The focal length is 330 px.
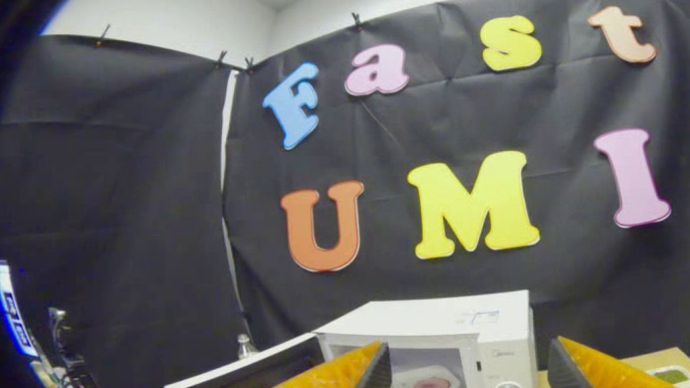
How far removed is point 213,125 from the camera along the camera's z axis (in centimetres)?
124.4

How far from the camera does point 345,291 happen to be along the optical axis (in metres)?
0.936

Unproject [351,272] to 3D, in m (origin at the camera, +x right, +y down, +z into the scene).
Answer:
(0.010, 0.262, 0.937)

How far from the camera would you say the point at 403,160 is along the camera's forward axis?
0.933m

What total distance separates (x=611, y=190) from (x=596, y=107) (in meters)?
0.280

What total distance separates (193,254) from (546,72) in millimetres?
1332

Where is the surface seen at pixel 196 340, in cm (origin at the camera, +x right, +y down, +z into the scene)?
(-57.8, 53.8, 95.3)

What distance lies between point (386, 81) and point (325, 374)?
1.038 metres

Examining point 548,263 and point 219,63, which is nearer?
point 548,263

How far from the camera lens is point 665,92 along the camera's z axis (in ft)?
1.713

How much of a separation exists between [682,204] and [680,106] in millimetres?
340

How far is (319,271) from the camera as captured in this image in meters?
0.989

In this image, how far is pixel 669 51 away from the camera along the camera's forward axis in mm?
514

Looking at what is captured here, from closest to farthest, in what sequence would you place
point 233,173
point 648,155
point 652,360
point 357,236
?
point 652,360, point 648,155, point 357,236, point 233,173

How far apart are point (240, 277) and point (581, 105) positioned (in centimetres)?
130.2

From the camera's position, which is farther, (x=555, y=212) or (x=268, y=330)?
(x=268, y=330)

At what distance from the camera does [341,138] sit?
1049 millimetres

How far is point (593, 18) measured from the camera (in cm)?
67.6

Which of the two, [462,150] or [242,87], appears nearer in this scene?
[462,150]

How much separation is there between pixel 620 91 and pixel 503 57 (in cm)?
37.5

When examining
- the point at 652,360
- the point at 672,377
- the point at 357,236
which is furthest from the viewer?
the point at 357,236

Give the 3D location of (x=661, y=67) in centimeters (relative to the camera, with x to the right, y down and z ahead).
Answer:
(86.3, -47.6, 53.4)

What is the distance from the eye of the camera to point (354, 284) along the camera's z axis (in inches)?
36.43
